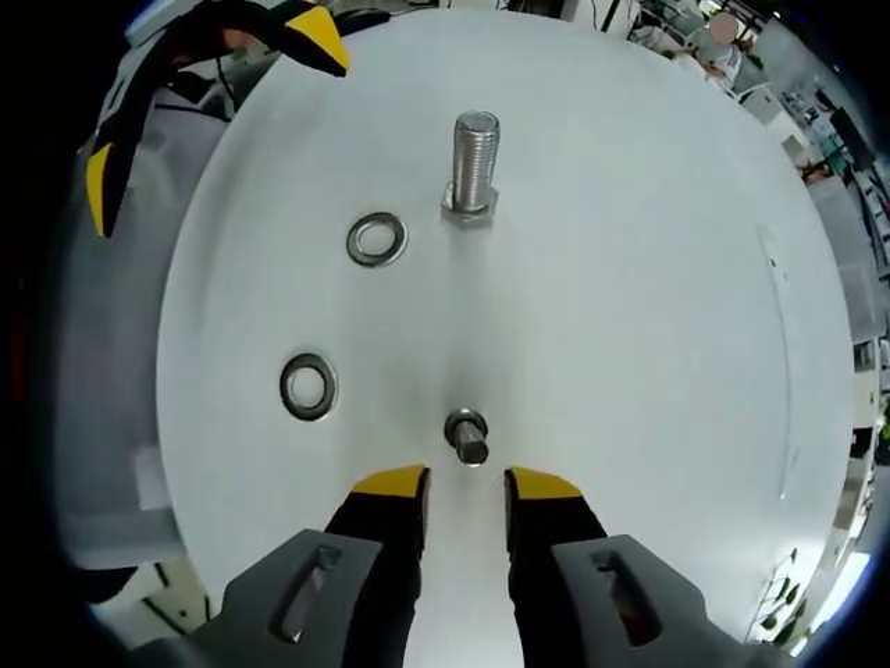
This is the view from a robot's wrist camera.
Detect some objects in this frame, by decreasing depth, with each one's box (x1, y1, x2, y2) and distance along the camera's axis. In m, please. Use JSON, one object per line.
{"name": "metal washer", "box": [346, 212, 407, 267], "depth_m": 0.156}
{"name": "metal washer", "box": [280, 353, 338, 422], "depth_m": 0.142}

